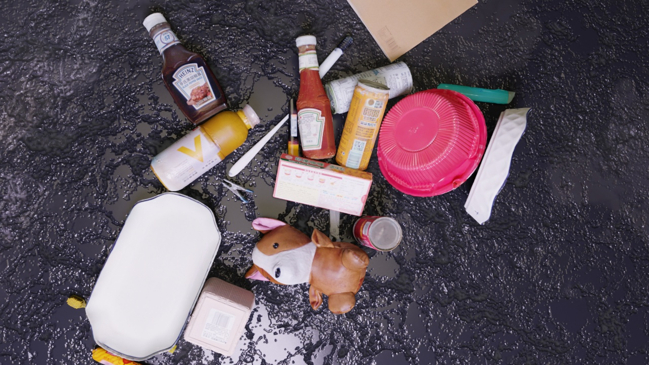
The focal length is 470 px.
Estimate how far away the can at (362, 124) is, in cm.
78.1
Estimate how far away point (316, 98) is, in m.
0.761
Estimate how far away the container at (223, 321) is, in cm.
73.8
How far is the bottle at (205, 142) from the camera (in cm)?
77.0
